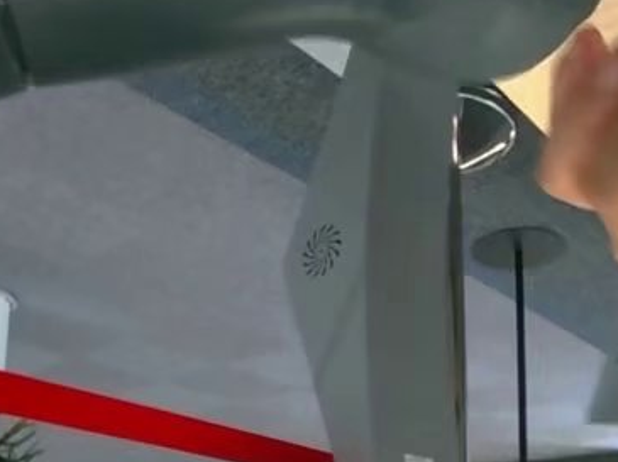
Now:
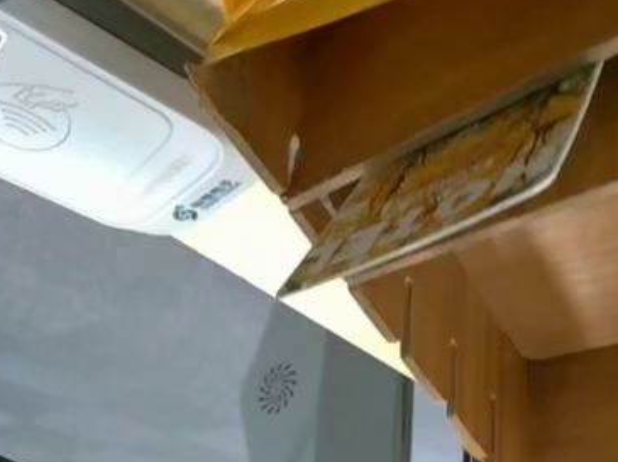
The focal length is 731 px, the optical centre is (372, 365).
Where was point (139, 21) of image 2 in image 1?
out of view
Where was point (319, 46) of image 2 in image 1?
out of view
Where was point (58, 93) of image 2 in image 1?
out of view
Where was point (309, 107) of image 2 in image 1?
out of view
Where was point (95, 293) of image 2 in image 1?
[131, 206]
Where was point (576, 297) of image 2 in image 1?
out of view
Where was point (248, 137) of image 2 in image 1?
out of view
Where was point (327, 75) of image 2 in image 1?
out of view
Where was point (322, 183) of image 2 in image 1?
out of view
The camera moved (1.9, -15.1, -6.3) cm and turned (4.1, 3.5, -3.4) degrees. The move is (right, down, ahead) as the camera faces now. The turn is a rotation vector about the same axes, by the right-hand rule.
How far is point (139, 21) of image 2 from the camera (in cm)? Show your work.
Match in image 1: out of view, so can't triangulate
Depth by eye ≈ 21.8 cm
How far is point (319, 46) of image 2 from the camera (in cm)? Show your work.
Match in image 1: out of view, so can't triangulate
Depth by eye ≈ 18.8 cm
